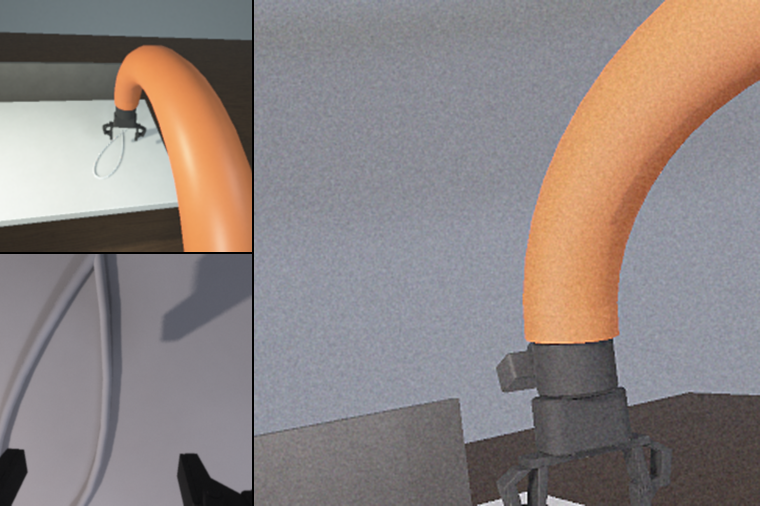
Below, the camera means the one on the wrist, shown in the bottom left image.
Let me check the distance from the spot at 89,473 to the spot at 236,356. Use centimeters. 12.6 centimeters
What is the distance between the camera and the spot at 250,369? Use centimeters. 15.9 centimeters
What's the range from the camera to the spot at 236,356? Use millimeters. 156 millimeters
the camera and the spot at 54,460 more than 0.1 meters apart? Yep
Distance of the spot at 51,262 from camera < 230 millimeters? Yep
